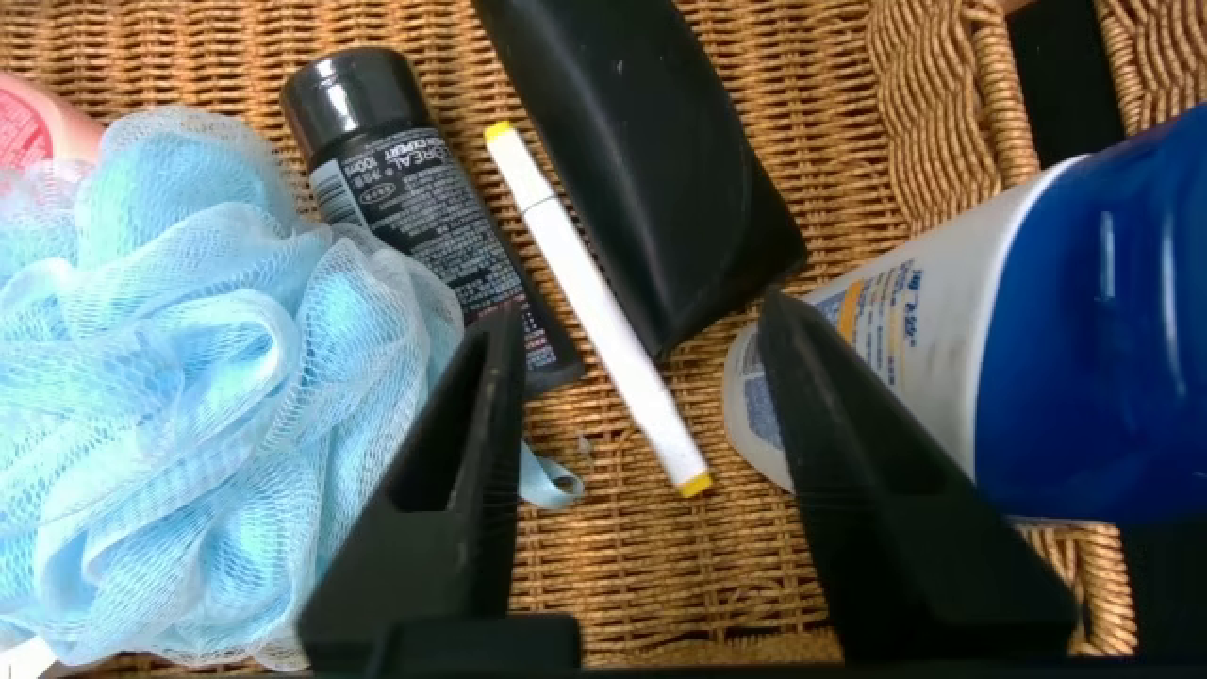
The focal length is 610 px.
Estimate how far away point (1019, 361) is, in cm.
8.2
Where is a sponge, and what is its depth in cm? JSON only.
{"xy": [170, 415], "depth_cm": 11.9}
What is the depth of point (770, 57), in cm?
24.5
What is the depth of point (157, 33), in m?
0.249
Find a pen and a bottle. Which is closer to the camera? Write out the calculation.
Pen: at (595, 310), depth ~ 22.4 cm
Bottle: at (1021, 323), depth ~ 8.2 cm
Comparison: 8.2 < 22.4
Closer to the camera: bottle
